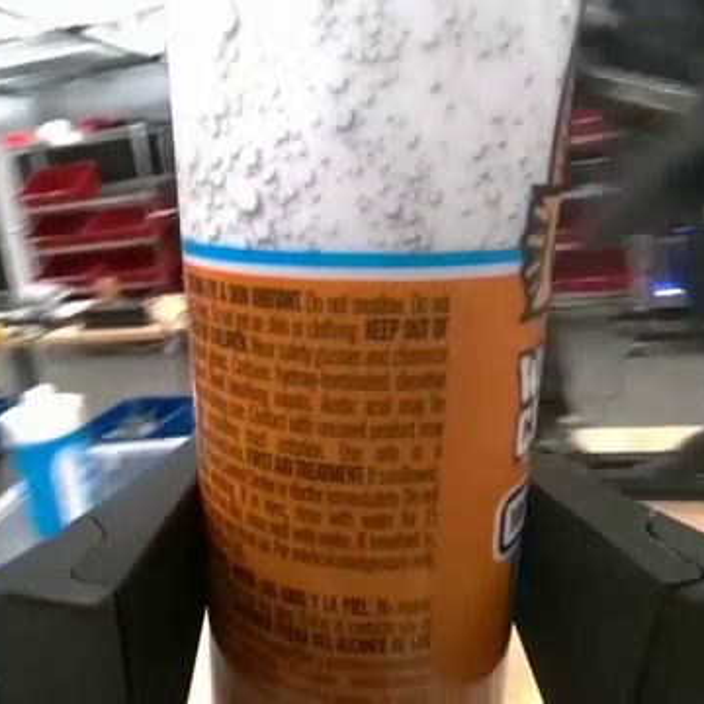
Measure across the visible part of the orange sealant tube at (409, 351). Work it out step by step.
Physical span ≈ 4.0 cm
Edges: (190, 351), (542, 351)
Span in pixels = 542 - 190 = 352 px
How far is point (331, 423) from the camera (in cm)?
6.5
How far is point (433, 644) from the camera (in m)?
0.073
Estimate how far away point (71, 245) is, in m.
4.988
